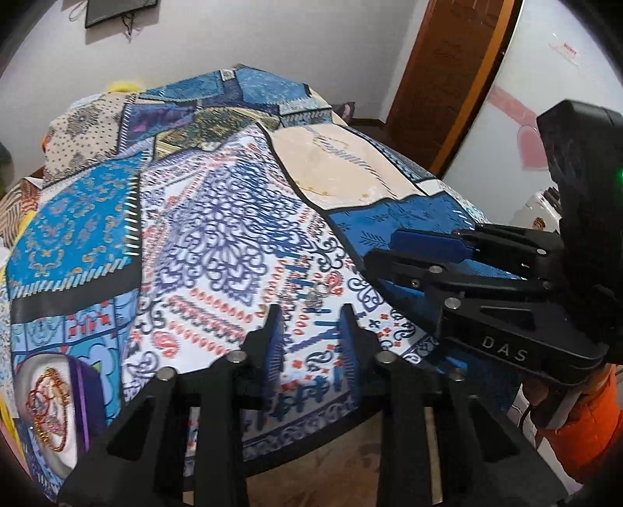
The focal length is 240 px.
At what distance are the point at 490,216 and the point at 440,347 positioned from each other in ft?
3.76

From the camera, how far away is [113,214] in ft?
0.60

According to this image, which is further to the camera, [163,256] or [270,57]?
[270,57]

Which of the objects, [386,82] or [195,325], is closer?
[195,325]

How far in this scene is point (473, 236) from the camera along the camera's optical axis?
13.1 centimetres

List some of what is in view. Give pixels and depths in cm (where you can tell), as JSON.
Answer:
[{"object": "patterned bedspread", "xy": [218, 217], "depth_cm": 16.0}, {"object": "purple jewelry box", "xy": [57, 413]}, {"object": "wooden door", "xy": [447, 78], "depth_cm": 121.6}]

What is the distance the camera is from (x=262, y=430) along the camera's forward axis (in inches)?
3.28

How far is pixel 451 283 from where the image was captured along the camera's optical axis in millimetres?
94

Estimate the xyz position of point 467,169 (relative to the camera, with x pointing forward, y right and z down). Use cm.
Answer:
(96.9, 78.3, -41.4)

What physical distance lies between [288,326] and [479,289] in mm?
99

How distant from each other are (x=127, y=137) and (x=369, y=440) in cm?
62.9

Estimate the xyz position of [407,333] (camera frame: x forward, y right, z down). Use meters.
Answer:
(0.119, 0.053, 0.045)

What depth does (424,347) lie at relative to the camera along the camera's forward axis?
0.358ft

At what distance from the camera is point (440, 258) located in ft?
0.46

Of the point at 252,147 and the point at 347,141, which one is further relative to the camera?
the point at 347,141

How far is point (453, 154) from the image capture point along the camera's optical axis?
39.74 inches

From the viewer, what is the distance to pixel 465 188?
39.82 inches

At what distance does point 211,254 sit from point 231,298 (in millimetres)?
33
